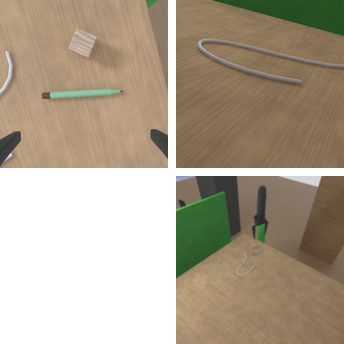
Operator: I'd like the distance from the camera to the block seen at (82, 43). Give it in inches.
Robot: About 10.4 inches
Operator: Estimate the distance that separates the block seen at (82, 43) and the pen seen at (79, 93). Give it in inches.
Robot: About 3.0 inches
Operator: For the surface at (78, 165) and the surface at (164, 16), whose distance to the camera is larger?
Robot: The surface at (164, 16)
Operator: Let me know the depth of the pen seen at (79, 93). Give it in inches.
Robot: About 11.6 inches
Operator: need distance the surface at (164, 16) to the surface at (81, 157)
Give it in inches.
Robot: About 39.2 inches
